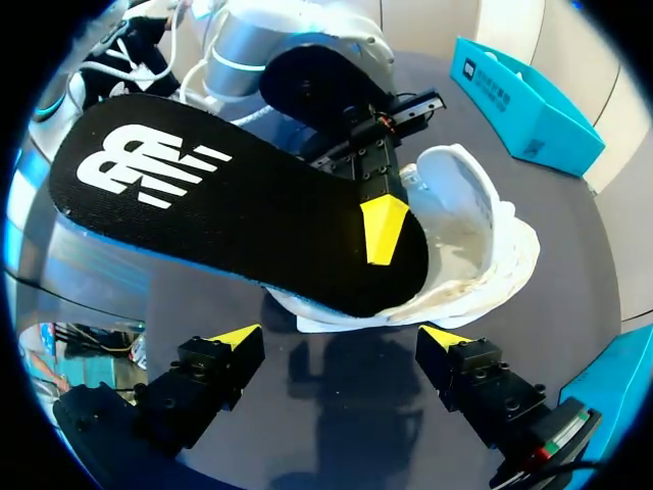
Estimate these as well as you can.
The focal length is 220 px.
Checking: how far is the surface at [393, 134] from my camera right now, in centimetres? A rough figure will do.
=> 13 centimetres, roughly.
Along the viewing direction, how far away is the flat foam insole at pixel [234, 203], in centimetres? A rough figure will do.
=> Somewhere near 7 centimetres.
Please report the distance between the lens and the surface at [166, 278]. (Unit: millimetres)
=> Its depth is about 251 millimetres.
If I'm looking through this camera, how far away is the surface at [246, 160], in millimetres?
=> The surface at [246, 160] sits about 74 millimetres away.
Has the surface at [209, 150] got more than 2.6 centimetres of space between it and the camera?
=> Yes.
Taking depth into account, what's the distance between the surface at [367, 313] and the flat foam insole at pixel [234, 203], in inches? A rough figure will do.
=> Around 3 inches, point to point.
